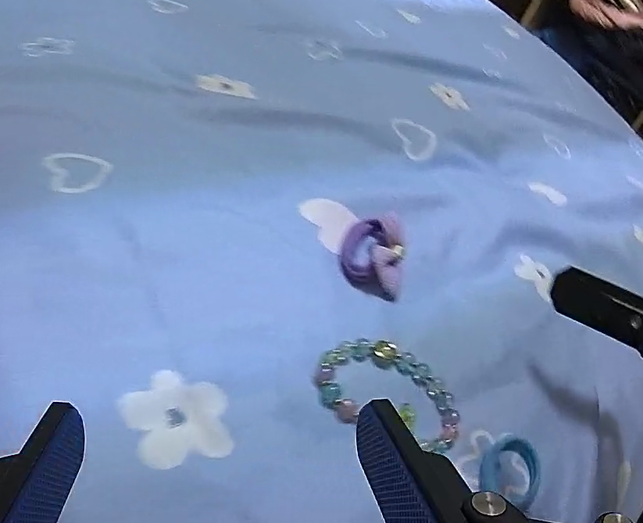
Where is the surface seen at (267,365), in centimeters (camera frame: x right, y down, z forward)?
(-2.3, 4.5, 20.5)

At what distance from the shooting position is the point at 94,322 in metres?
0.187

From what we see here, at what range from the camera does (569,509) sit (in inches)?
7.95

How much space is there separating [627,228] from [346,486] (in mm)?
427

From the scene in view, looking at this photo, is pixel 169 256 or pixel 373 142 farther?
pixel 373 142

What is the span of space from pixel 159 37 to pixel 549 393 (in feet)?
1.270

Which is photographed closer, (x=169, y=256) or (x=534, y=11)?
(x=169, y=256)

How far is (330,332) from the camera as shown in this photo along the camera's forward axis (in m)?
0.228

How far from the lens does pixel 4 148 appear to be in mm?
231

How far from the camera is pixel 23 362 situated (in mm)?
163

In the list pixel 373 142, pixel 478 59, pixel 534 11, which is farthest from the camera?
pixel 534 11

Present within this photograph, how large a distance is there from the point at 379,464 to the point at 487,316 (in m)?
0.188

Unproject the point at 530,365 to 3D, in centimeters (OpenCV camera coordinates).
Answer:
(12.3, 5.7, 25.6)

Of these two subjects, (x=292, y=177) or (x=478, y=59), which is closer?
(x=292, y=177)

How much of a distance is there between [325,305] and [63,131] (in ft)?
0.612

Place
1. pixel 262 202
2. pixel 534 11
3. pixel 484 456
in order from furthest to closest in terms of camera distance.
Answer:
pixel 534 11 > pixel 262 202 > pixel 484 456

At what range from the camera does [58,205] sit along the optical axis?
0.721 feet

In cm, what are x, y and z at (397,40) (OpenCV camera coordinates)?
(10.0, -26.0, 52.9)

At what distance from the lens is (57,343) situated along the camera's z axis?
0.570 feet

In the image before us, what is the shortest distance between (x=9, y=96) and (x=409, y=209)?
0.277m

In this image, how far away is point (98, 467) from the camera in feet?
0.489

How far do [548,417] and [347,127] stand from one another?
0.795 feet

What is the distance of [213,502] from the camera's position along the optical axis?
0.157 meters
